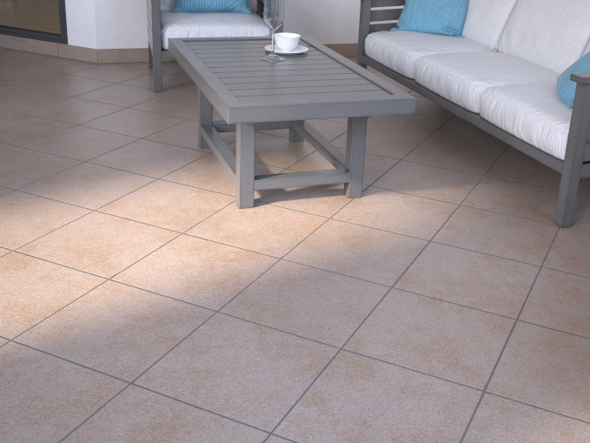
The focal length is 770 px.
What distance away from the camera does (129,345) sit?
2129 millimetres

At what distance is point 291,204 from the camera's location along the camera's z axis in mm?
3067

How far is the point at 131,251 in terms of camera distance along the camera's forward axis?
2.65 meters

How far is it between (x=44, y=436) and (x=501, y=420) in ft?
3.50

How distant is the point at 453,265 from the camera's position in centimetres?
263

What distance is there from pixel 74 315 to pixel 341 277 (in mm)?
831

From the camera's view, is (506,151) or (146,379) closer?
(146,379)

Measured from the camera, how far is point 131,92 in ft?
15.0

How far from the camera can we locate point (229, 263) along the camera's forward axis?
2.59 metres

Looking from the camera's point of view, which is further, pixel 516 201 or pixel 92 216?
pixel 516 201

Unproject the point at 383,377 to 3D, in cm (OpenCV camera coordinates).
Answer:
(23, 40, 203)

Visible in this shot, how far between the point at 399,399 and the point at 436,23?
117 inches

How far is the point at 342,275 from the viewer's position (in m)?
2.54

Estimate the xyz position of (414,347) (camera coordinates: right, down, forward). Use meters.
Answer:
(0.33, 0.35, 2.16)

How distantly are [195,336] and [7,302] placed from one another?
59 cm

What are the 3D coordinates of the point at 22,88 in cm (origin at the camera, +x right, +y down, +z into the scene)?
(-160, -78, 456)

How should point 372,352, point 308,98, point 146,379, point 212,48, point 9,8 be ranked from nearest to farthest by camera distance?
1. point 146,379
2. point 372,352
3. point 308,98
4. point 212,48
5. point 9,8

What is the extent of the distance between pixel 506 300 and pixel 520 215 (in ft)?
2.38

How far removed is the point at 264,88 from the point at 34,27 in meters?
4.74

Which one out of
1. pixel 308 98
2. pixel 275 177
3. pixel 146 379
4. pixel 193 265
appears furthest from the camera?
pixel 275 177

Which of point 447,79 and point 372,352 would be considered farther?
point 447,79

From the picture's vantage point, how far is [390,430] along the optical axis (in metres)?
1.83

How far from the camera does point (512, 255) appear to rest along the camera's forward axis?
2709mm
